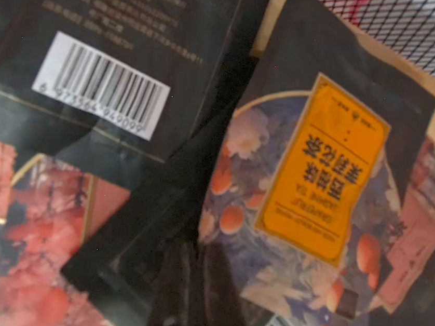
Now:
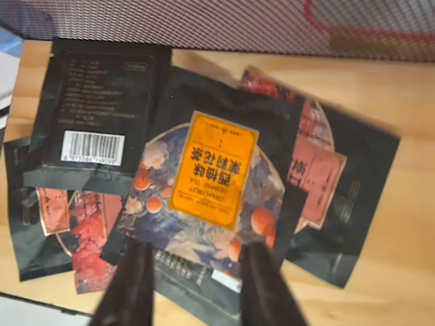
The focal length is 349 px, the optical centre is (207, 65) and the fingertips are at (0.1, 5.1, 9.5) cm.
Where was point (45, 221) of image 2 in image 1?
out of view
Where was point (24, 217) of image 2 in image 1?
out of view
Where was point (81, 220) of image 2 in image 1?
[34, 216]
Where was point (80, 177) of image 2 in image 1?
[62, 136]
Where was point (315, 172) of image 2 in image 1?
[410, 240]
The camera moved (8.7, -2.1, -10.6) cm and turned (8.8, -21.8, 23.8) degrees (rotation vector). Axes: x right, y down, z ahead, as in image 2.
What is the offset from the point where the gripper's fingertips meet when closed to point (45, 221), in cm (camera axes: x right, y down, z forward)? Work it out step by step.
Match in image 1: out of view, so can't triangulate
Estimated depth ~ 21.0 cm
Right of the camera ~ -9.7 cm
Down from the camera ~ 8.8 cm
From the fingertips = (right, down, depth) - fingertips = (-9.7, 8.8, 21.0) - (0.1, 5.1, 9.5) = (-9.8, 3.7, 11.5) cm
Would the fingertips close on that exact spot? no
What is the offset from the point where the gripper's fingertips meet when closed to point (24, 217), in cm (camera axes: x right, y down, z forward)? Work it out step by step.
Match in image 1: out of view, so can't triangulate
Estimated depth ~ 21.2 cm
Right of the camera ~ -11.2 cm
Down from the camera ~ 8.7 cm
From the fingertips = (right, down, depth) - fingertips = (-11.2, 8.7, 21.2) - (0.1, 5.1, 9.5) = (-11.3, 3.6, 11.7) cm
Would the fingertips close on that exact spot? no
